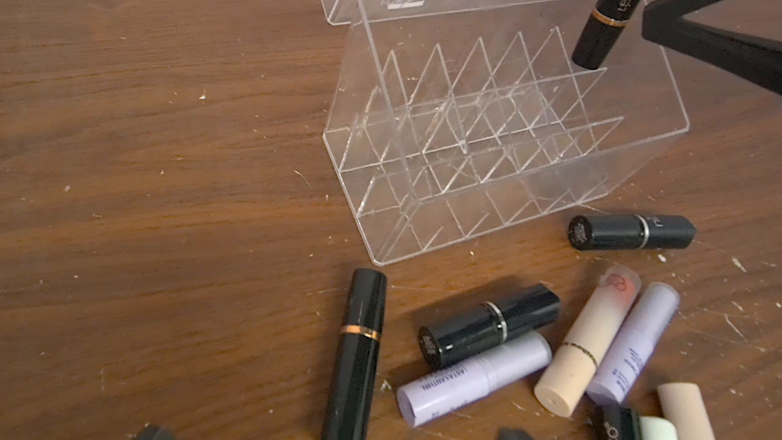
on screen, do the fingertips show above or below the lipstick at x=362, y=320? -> below
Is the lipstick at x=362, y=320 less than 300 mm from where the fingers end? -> yes
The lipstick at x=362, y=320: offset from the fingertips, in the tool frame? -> 16 mm to the right, 72 mm down, 107 mm forward
